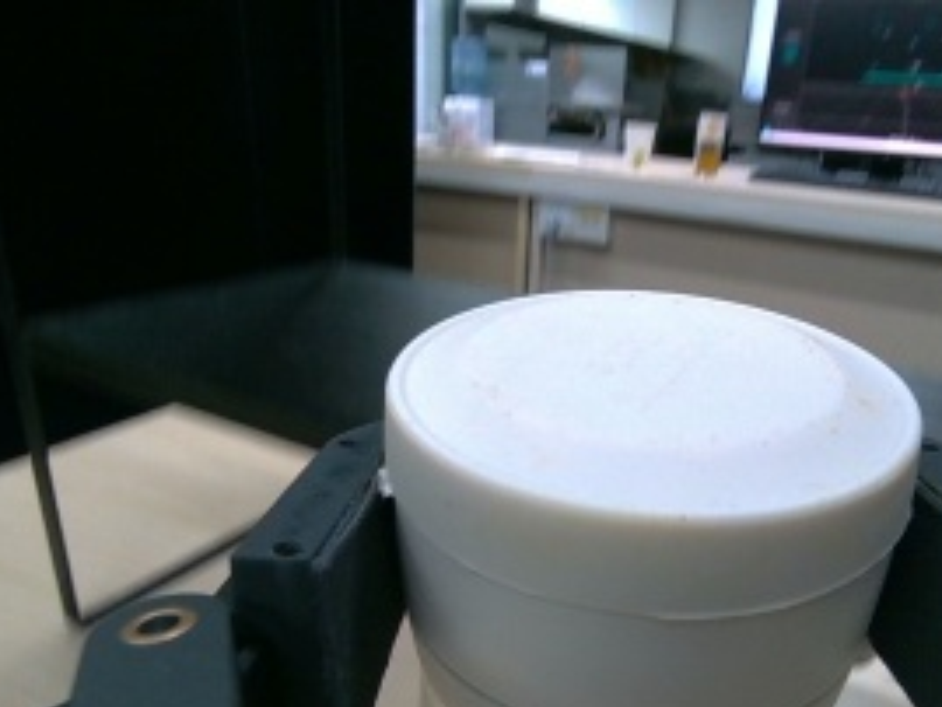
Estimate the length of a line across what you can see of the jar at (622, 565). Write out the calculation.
Physical size ~ 5.0 cm
Edges: (404, 565), (887, 565)
Apparent size = 887 - 404 = 483 px
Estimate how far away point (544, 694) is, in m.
0.072
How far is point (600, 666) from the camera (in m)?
0.069
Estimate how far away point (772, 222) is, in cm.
136.9
